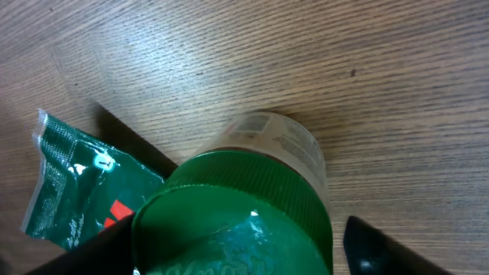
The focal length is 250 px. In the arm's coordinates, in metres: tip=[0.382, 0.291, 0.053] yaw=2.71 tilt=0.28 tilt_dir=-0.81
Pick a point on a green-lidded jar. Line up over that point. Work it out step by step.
Green-lidded jar: at (233, 220)
Where the gripper would land: (268, 161)
Offset right in the image ≈ 0.004 m
Offset up in the image ≈ 0.020 m (as if seen from straight overhead; perspective puts the point's pixel below the landing spot)
Image right, in the arm's axes = (cos(yaw), sin(yaw)) = (cos(2.71), sin(2.71)) = (-0.908, 0.418)
Image up, in the arm's axes = (-sin(yaw), cos(yaw)) = (-0.418, -0.908)
Move = offset right × image right + offset up × image up = 0.004 × (-0.908, 0.418) + 0.020 × (-0.418, -0.908) = (-0.012, -0.016) m
New position = tip + move = (0.382, 0.291) + (-0.012, -0.016) = (0.370, 0.275) m
Distance to move = √((-0.012)² + (-0.016)²) = 0.02000 m
Lined up already (within 0.02 m)? 0.02000 ≥ 0.02, so no
